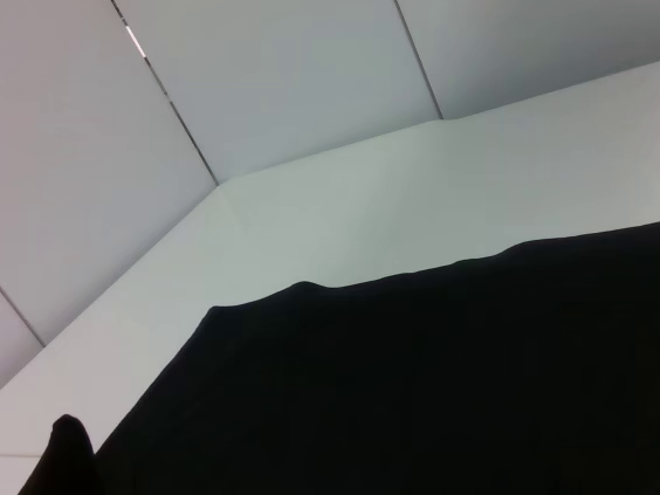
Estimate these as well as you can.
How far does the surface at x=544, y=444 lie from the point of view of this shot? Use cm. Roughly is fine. 39 centimeters
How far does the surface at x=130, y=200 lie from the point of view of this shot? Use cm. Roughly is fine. 103 centimeters
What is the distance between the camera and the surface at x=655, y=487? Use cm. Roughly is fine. 33 centimeters
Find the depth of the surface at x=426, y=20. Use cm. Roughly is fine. 89 centimeters
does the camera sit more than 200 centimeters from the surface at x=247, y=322 no
